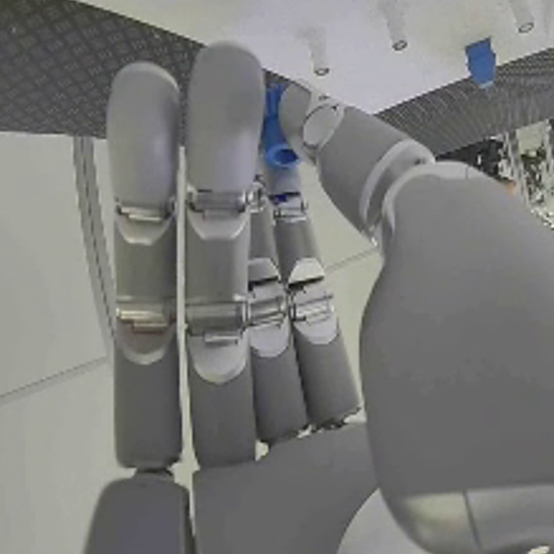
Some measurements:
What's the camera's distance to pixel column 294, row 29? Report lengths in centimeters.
15.4 centimeters.
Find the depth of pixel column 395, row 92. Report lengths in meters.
0.259 meters.
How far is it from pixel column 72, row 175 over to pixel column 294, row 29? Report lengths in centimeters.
87.4 centimeters.
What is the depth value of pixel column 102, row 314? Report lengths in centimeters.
86.3 centimeters.
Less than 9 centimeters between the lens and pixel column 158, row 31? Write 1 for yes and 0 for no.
0
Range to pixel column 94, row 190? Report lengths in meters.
0.861 meters.
